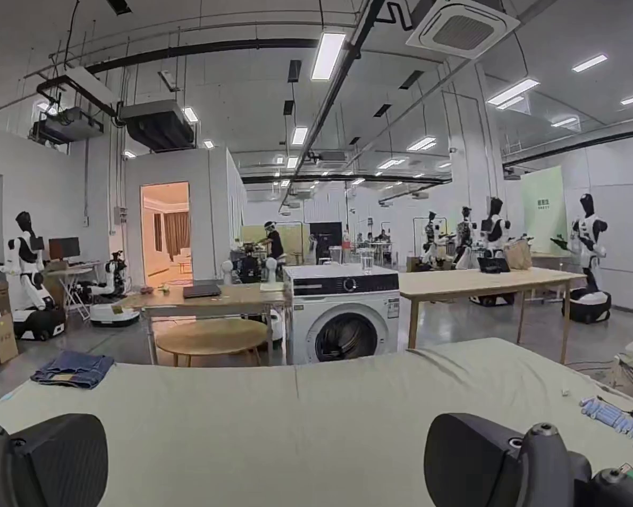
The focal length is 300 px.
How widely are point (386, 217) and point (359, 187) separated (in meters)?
1.11

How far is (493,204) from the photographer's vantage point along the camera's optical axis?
4095 mm

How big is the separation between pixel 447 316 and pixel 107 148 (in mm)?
6667

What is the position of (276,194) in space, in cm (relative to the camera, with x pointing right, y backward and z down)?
(-108.8, -822.8, -162.6)

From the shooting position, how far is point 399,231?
810.7 cm

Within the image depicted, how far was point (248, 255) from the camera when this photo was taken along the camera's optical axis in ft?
9.31

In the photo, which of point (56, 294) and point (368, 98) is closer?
point (56, 294)

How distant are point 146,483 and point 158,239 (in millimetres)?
6791

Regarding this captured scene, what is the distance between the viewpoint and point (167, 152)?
5.80 meters

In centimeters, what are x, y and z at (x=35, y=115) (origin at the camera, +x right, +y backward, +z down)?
(-500.2, -352.0, -272.8)

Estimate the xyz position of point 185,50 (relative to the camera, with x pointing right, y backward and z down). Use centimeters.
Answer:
(-159.8, -319.5, -275.0)

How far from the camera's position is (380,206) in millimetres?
8334

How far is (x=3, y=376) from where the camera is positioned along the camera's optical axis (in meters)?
1.40

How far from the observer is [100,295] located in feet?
10.35

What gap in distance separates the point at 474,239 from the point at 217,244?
5030mm

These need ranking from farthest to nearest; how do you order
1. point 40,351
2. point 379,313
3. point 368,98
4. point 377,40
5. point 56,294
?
1. point 368,98
2. point 377,40
3. point 56,294
4. point 40,351
5. point 379,313

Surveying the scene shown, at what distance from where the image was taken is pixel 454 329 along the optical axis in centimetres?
324.3

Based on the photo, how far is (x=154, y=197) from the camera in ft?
20.38

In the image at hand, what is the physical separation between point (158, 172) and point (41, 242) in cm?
360.6

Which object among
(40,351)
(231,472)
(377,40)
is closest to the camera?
(231,472)

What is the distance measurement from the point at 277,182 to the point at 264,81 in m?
2.77

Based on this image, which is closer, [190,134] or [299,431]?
[299,431]
